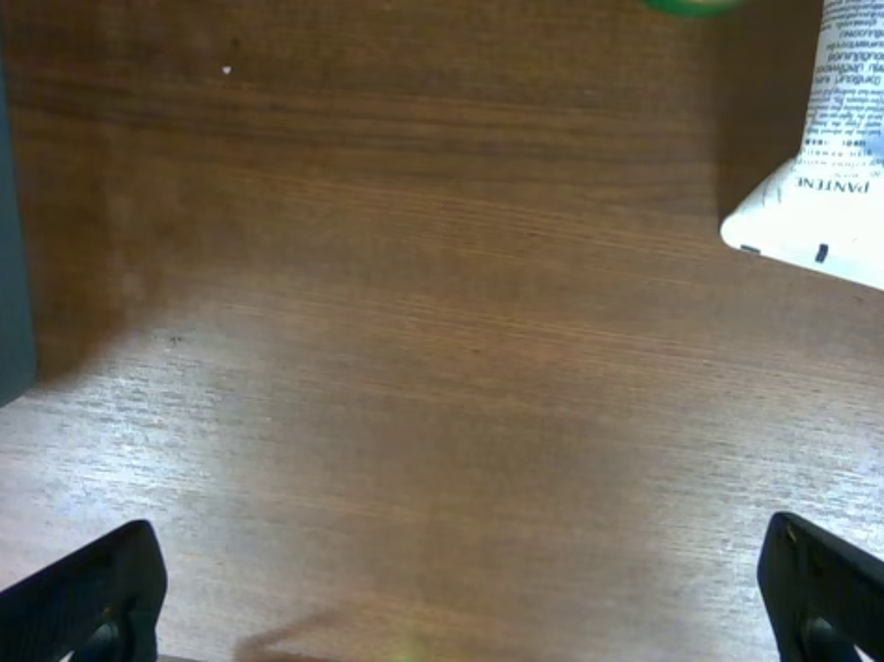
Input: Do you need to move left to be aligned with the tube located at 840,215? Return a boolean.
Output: False
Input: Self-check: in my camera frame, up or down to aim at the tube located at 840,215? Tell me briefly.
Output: Up, in the image.
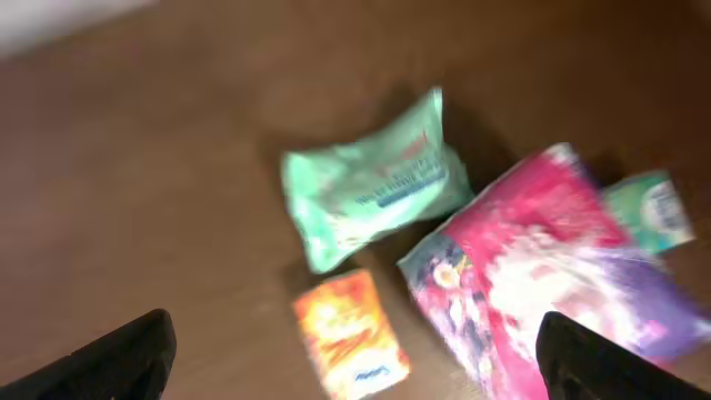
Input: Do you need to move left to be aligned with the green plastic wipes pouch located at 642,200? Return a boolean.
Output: False
